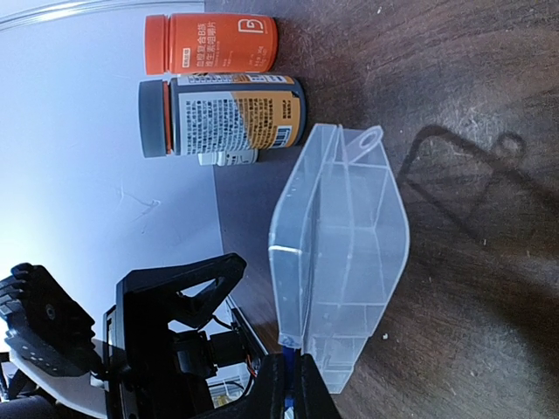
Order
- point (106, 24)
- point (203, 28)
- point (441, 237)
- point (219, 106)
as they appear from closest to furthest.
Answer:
point (441, 237) → point (219, 106) → point (203, 28) → point (106, 24)

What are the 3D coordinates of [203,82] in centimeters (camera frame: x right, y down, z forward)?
(-4.9, -7.7, 16.8)

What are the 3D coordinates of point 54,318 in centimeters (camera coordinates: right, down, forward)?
(-10.2, 4.9, 9.8)

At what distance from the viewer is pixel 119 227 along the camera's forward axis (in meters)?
0.586

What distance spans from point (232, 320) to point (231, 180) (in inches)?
11.48

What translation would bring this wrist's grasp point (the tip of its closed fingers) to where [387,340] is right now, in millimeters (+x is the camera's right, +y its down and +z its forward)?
(53, 16, 48)

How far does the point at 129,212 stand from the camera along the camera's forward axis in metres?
0.592

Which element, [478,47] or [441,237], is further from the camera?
[441,237]

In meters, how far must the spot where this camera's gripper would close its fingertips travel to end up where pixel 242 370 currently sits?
0.664

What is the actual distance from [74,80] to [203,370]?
2.185 feet

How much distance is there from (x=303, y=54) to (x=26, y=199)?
2.236 ft

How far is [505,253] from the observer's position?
77 mm

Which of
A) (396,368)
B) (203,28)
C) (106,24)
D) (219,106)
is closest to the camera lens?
(396,368)

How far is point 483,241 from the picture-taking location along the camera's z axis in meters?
0.085

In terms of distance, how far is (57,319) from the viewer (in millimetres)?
100

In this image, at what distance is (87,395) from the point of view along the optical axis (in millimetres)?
133

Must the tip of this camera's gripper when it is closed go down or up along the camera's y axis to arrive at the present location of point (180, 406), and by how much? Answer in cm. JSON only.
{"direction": "down", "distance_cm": 6.5}

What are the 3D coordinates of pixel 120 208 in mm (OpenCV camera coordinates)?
(-360, 1, 584)

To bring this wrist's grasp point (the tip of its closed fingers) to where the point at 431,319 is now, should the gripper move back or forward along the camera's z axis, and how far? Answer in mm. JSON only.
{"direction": "forward", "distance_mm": 18}

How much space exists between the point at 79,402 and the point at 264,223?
9.53 inches

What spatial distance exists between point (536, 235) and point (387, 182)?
2.04 inches

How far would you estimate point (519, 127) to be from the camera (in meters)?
0.067

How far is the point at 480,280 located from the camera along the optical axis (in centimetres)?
8.7

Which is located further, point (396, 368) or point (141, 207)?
point (141, 207)

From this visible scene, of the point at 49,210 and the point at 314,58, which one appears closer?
the point at 314,58

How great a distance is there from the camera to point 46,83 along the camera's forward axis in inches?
19.41

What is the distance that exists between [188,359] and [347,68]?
0.460 meters
